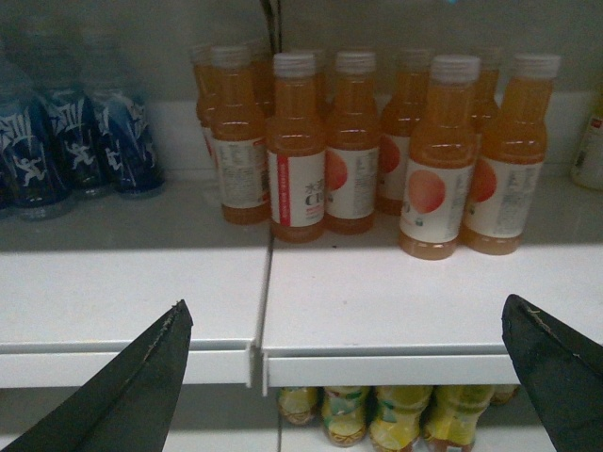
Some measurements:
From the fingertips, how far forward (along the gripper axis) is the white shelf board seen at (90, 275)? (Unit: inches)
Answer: Around 9.1 in
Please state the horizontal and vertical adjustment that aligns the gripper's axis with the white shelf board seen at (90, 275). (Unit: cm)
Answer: 23.1 cm to the left, 15.6 cm down
